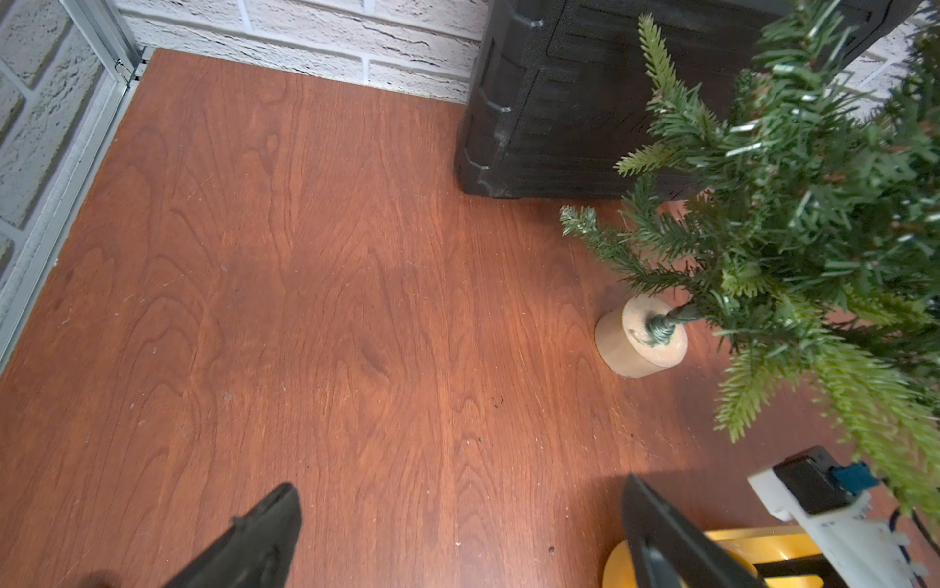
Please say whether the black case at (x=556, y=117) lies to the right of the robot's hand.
yep
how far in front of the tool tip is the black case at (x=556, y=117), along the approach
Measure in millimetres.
290 millimetres
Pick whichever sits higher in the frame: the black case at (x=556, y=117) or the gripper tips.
the black case at (x=556, y=117)
